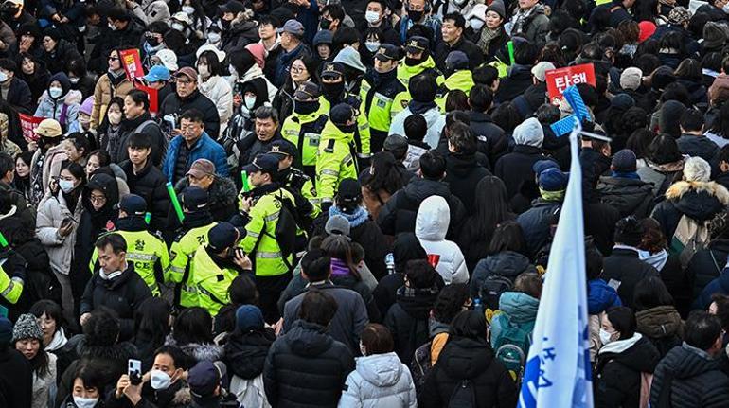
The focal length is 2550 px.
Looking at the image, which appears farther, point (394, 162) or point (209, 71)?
point (209, 71)

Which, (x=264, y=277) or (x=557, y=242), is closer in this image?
(x=557, y=242)

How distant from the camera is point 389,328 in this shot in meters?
15.7

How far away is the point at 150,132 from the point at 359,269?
6.67 meters

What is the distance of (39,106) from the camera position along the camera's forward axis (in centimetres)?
2807

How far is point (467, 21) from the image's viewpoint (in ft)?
108

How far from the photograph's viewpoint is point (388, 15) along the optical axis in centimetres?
3241

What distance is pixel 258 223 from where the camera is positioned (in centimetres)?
1851

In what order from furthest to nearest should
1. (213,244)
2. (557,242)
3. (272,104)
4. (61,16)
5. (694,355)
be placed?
(61,16) > (272,104) > (213,244) > (694,355) > (557,242)

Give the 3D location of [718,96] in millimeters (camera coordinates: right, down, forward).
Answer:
(3105, -948, 22350)

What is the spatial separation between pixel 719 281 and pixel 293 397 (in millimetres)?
3193

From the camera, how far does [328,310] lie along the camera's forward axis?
14.7 metres

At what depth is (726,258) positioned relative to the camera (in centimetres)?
1673

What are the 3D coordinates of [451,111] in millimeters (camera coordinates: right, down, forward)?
(759, -813, 22305)

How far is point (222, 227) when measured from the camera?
17457 millimetres

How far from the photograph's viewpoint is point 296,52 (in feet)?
91.3

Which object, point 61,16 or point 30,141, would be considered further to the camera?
point 61,16

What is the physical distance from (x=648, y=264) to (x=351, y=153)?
5.19m

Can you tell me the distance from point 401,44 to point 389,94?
6045 mm

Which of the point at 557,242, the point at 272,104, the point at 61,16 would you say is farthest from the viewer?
the point at 61,16

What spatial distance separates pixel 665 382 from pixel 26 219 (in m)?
7.68

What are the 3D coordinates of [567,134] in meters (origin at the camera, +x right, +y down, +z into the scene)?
(1.68, -0.57, 21.02)

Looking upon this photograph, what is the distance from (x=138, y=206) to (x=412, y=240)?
2.61 m
